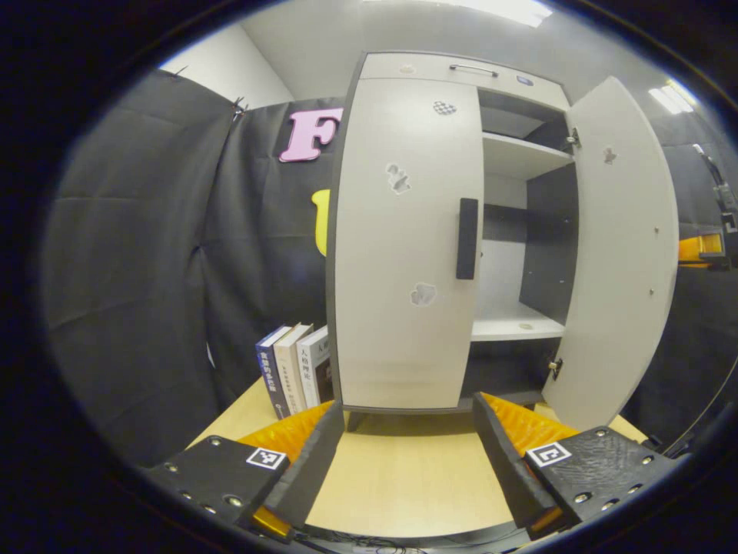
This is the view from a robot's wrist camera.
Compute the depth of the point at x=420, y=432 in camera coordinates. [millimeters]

519

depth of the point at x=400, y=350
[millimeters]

459

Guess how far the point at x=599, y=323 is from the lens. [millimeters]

306

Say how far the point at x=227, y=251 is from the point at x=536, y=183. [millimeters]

1178

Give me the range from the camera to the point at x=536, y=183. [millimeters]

546

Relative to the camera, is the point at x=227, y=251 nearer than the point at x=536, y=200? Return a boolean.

False

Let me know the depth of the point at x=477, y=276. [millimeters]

414

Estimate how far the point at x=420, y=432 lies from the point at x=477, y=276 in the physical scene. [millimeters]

488

